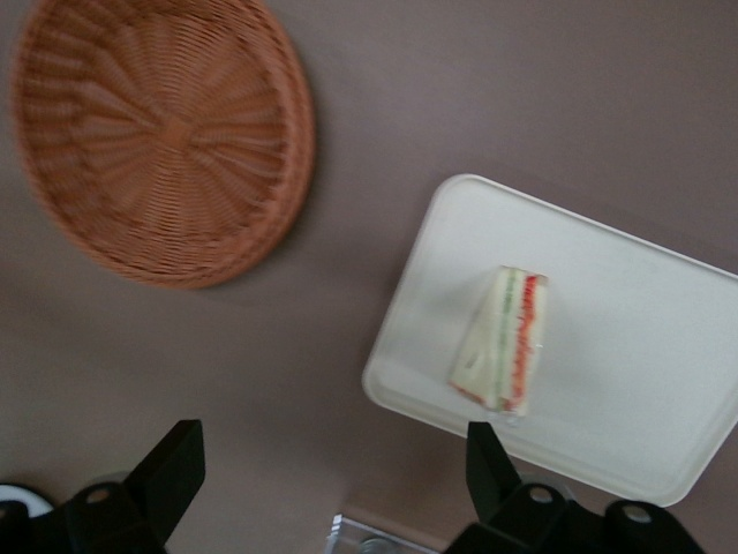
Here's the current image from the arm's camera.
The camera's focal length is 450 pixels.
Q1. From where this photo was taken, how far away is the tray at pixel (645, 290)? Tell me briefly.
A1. From the lens, the tray at pixel (645, 290) is about 0.442m away.

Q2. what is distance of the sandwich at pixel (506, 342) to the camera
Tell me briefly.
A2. The range from the camera to the sandwich at pixel (506, 342) is 0.436m.

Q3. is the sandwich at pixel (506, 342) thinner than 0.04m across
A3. No.

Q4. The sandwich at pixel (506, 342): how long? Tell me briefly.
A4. The true length of the sandwich at pixel (506, 342), not its pixel size, is 0.144m.

